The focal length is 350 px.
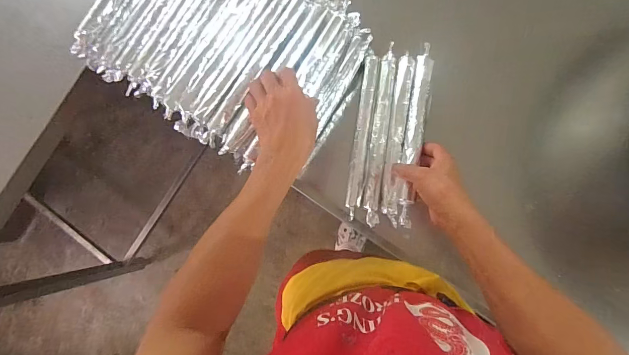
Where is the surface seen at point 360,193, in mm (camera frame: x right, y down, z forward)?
(74, 27, 567)

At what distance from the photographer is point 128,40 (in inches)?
22.56

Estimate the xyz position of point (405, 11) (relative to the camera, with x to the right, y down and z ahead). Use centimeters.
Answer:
(22.6, -40.8, 86.1)

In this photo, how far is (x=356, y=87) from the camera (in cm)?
61.4

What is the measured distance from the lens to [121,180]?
1.498m

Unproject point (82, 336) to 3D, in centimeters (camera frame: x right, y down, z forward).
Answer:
(-95.8, 65.5, 143.8)

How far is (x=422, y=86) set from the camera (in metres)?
0.564

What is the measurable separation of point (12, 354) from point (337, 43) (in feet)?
5.792

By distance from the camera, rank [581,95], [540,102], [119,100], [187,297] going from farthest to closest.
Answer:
[119,100], [540,102], [581,95], [187,297]

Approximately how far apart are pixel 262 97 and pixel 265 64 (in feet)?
0.320

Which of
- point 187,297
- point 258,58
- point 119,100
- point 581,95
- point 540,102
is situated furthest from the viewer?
point 119,100

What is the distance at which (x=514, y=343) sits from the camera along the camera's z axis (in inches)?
15.05

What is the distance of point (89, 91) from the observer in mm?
1371

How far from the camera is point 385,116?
57.3cm

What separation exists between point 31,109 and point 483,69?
1433 mm

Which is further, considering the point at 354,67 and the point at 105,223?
the point at 105,223

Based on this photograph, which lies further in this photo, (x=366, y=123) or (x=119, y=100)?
(x=119, y=100)

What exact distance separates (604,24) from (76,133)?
66.89 inches

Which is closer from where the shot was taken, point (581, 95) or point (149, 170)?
point (581, 95)

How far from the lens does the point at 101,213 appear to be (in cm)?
148.0

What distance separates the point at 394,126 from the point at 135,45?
444 mm

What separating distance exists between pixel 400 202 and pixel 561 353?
263 mm

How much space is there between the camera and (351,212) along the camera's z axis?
56.8 centimetres
